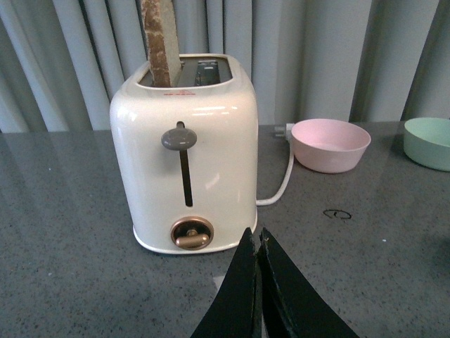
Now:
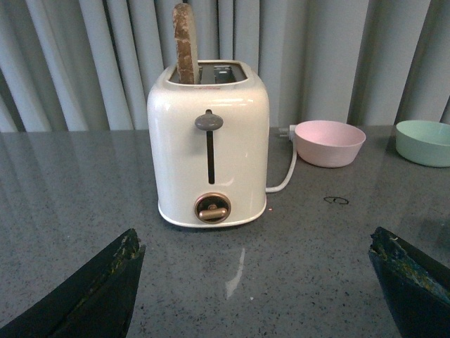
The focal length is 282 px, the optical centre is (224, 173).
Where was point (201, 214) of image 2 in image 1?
[178, 242]
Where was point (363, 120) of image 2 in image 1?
[368, 115]
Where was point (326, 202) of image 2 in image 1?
[326, 216]
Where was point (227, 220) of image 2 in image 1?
[210, 246]
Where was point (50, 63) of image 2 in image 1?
[21, 57]
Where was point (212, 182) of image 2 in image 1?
[190, 205]
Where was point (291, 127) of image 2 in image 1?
[288, 126]
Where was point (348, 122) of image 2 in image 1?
[350, 119]
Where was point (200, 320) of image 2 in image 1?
out of view
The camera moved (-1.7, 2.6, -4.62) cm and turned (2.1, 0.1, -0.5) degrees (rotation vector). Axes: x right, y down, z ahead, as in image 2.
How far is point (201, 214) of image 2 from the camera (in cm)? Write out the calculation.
In image 1: (178, 242)
Lens distortion: small
Without the rotation = (178, 242) rotated by (-2.1, -0.1, 0.5) degrees = (176, 253)
Shift in y = 253 - 214 = 39 px
Pixels from centre = 253 - 173 = 80 px
Depth = (focal length * move down - pixels from centre * move ahead) / shift = (282 * 2.6 - 80 * (-4.62)) / 39 = (733.2 - (-369.6)) / 39 = 1102.8 / 39 = 28.3 cm
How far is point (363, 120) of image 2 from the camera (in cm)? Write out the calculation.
In image 1: (368, 115)
Lens distortion: small
Without the rotation = (368, 115) rotated by (-2.1, -0.1, 0.5) degrees = (367, 127)
Shift in y = 127 - 120 = 7 px, too small to triangulate
Depth: about 64.7 cm
